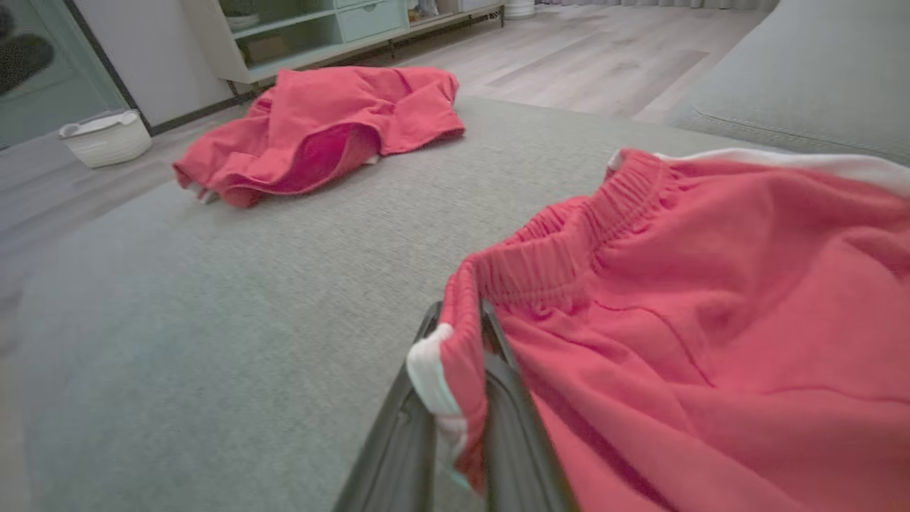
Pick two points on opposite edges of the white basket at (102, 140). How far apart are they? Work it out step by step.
True span ≈ 28.7 cm
Endpoints: (72, 150), (144, 127)
Span in the image = √((144 − 72)² + (150 − 127)²) = 76 px
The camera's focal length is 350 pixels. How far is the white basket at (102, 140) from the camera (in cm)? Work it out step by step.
Distance from the camera = focal length × true span ÷ span in the image = 350 × 28.7 ÷ 76 = 132.2 cm
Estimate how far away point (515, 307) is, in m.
0.119
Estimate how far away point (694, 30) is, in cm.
201.9
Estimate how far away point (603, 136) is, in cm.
27.3
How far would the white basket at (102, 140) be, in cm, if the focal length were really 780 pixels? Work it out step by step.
Distance from the camera = focal length × true span ÷ span in the image = 780 × 28.7 ÷ 76 = 294.6 cm
